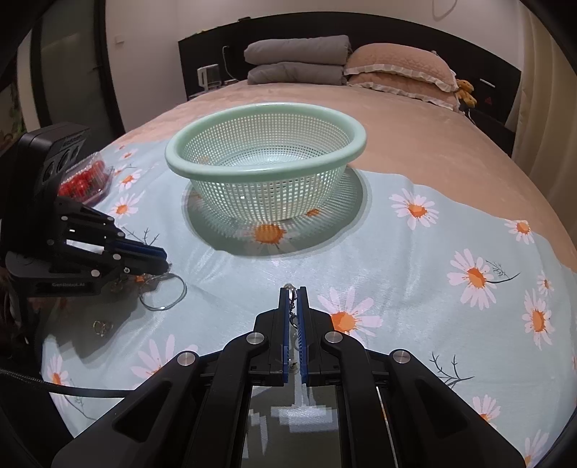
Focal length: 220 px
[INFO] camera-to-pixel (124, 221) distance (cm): 23
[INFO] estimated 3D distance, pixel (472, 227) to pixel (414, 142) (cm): 26
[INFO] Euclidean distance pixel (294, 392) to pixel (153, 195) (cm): 28
